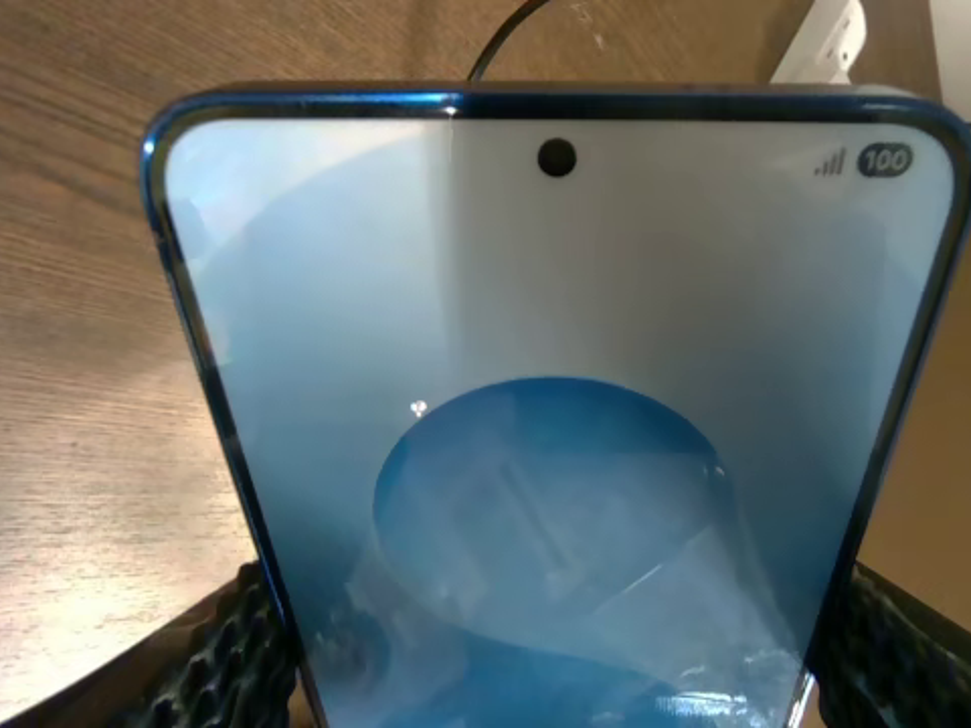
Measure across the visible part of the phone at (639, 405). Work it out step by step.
Real span ≈ 7.6 cm
Opposite edges: (211, 405), (903, 405)
Apparent span = 903 - 211 = 692 px
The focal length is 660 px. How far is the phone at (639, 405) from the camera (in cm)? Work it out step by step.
Distance from the camera = focal length × real span / apparent span = 660 × 7.6 / 692 = 7.2 cm
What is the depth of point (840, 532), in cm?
8.0
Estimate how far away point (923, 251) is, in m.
0.06
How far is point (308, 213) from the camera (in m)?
0.06
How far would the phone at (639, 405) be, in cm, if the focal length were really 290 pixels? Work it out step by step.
Distance from the camera = focal length × real span / apparent span = 290 × 7.6 / 692 = 3.2 cm
